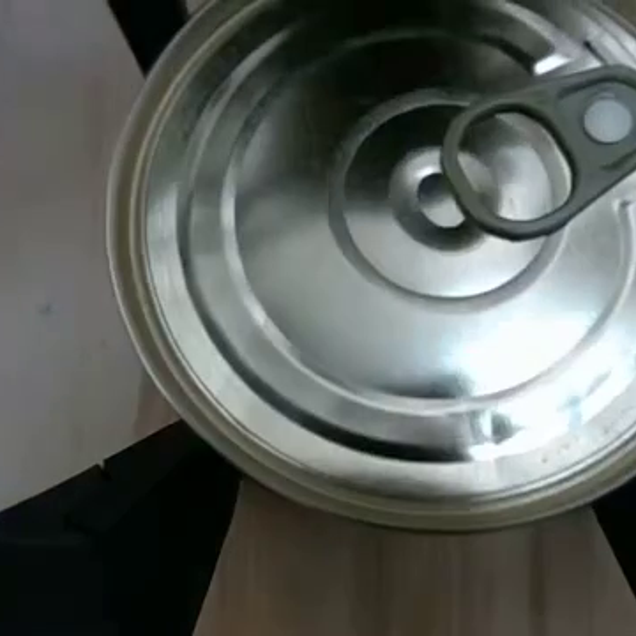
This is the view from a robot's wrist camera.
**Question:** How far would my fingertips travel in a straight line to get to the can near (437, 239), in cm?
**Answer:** 4.5 centimeters

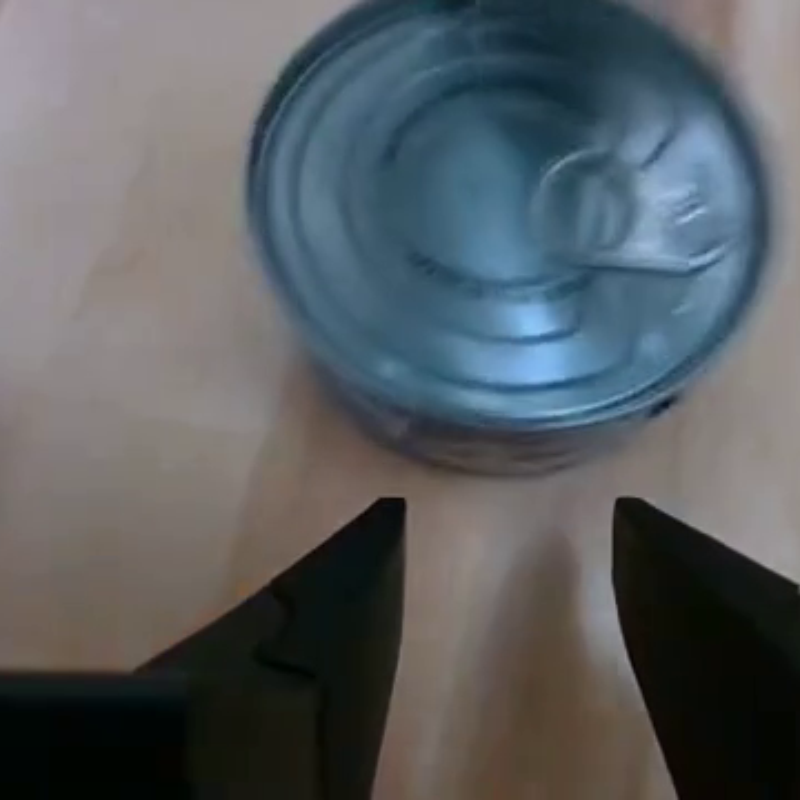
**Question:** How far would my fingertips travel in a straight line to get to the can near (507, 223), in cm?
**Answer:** 4.7 centimeters

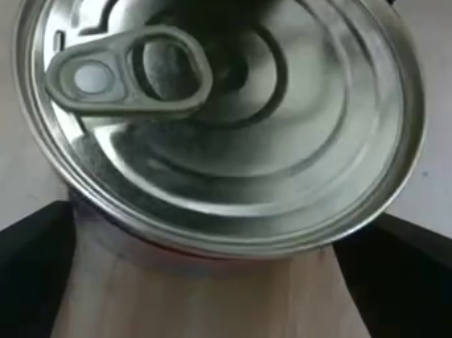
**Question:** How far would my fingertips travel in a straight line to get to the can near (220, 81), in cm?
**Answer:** 3.8 centimeters

